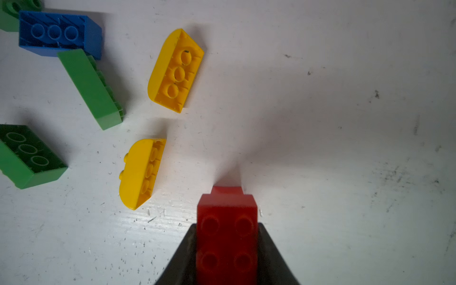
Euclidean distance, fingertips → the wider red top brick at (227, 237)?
2 cm
